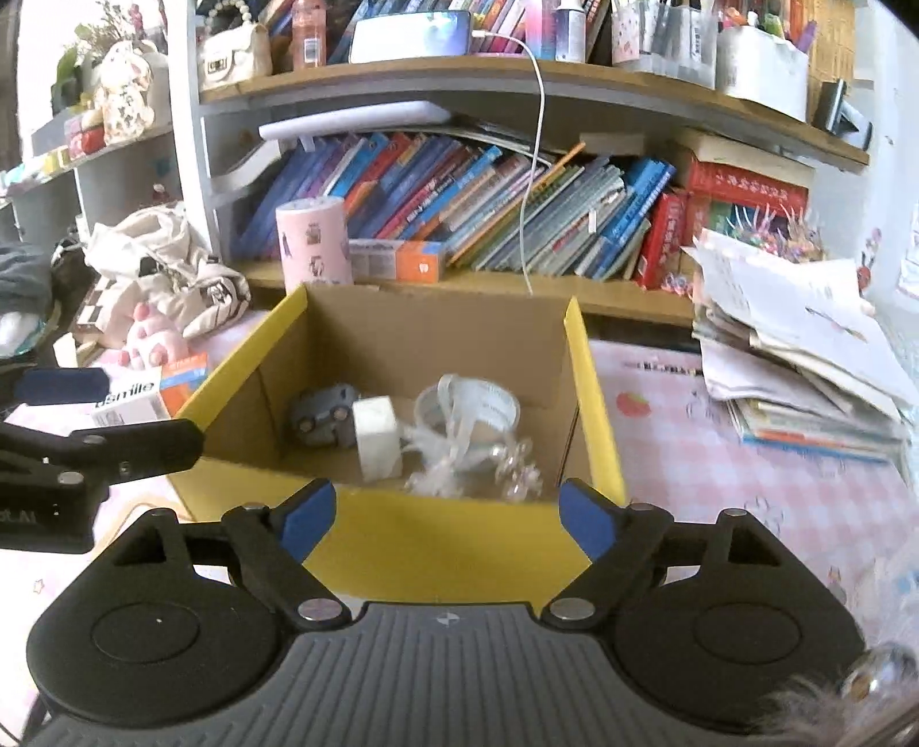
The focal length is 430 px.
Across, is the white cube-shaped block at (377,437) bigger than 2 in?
nope
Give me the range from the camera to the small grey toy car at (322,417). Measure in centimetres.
approx. 32.9 cm
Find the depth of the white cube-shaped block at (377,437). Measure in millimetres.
approx. 304 mm
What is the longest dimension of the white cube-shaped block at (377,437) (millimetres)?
approx. 64 mm
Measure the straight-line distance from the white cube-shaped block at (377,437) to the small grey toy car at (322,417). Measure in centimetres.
approx. 5.5 cm
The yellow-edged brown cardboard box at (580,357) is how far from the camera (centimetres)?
approx. 27.5 cm
